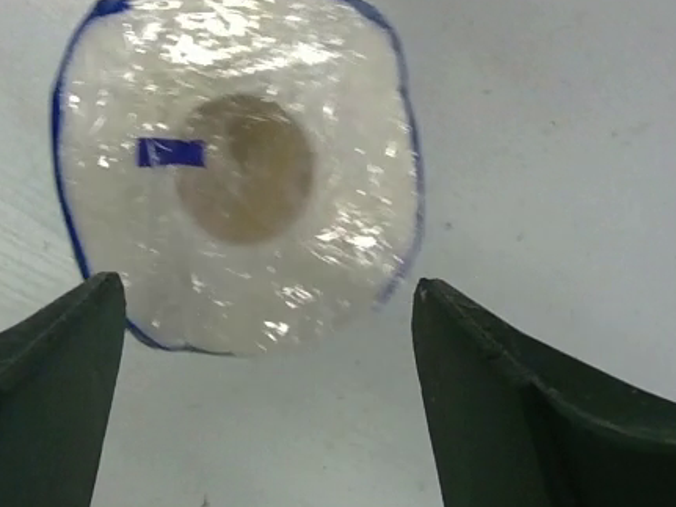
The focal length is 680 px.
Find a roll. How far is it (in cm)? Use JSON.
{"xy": [242, 171], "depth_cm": 18.2}
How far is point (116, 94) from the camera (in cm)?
17.2
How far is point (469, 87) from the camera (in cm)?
31.2
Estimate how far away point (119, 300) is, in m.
0.141
